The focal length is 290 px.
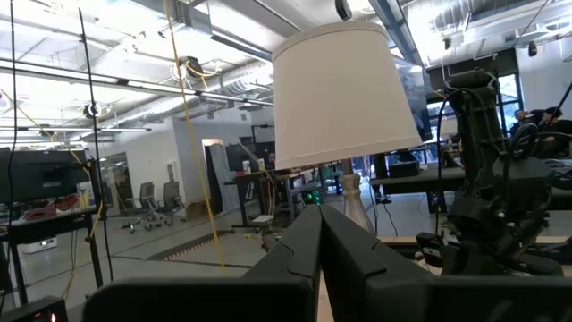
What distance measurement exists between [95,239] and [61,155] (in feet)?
2.552

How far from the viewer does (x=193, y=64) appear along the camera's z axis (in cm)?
467.9

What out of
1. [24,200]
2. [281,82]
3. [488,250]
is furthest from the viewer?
[24,200]

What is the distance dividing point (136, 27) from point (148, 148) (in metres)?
2.870

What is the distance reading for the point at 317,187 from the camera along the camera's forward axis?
5359 mm

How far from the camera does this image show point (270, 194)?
5.028 m

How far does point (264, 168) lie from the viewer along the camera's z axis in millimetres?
4977

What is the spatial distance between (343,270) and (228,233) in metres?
5.196

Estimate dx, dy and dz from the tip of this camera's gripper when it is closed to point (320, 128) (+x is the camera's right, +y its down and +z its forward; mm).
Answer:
(37, -71, 313)

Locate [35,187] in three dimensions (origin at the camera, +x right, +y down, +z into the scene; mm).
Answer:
(-1898, 175, 2150)

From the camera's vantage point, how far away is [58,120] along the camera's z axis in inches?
183.92

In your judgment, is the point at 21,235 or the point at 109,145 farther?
the point at 109,145

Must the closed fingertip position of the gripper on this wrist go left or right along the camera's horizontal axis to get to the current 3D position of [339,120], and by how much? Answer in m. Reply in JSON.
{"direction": "right", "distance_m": 0.063}

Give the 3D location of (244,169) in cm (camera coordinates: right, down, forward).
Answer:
(-78.8, 9.8, 522.5)

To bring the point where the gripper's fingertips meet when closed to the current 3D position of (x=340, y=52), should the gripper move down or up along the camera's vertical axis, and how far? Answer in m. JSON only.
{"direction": "up", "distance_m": 0.185}

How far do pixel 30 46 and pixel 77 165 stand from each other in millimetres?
2231

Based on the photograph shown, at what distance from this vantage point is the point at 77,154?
7.829 feet

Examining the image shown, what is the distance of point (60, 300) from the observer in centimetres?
188.9

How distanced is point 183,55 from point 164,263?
10.099 feet

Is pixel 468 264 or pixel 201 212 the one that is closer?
pixel 468 264

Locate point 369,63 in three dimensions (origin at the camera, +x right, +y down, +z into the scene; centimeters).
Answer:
(12.2, -15.1, 43.2)

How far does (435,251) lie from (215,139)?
573.4 centimetres

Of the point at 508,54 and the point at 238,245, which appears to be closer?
the point at 238,245

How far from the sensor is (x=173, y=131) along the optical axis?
5.881 meters

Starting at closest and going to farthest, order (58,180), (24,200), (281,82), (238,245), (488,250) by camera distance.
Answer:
(488,250) < (281,82) < (24,200) < (58,180) < (238,245)

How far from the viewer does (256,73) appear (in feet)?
16.917

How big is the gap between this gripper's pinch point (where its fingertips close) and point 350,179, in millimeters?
418
